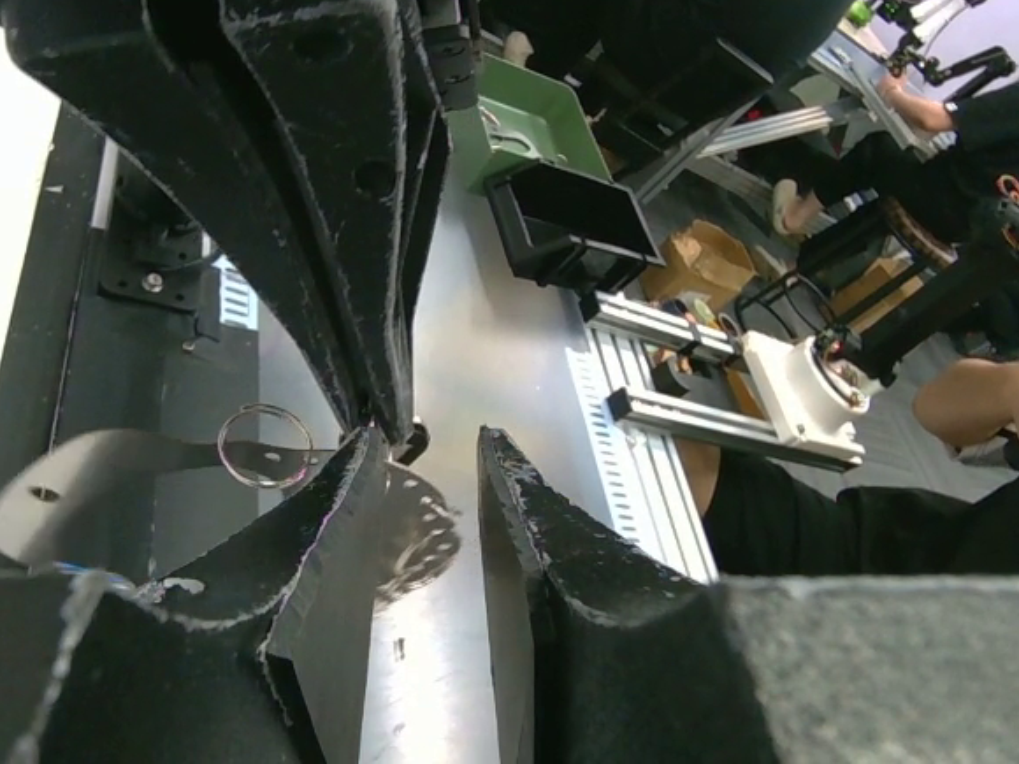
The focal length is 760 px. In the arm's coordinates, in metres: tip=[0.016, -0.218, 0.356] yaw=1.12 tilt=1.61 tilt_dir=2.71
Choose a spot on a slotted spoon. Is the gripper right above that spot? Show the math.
Slotted spoon: pixel (65, 480)
Spot straight below the gripper: below the picture
Offset right in the picture ≈ -0.045 m
Offset up in the picture ≈ 0.153 m
Picture right, in the arm's axes = (cos(yaw), sin(yaw)) = (cos(1.12), sin(1.12)) = (0.436, 0.900)
Picture up, in the arm's axes = (-sin(yaw), cos(yaw)) = (-0.900, 0.436)
Move = offset right · picture right + offset up · picture up = -0.045 · (0.436, 0.900) + 0.153 · (-0.900, 0.436) = (-0.157, 0.026) m
New position = tip + move = (0.016, -0.218) + (-0.157, 0.026) = (-0.141, -0.192) m
Length of the move = √((-0.157)² + 0.026²) = 0.159 m
Lined up (within 0.02 m)? 0.159 ≥ 0.02, so no
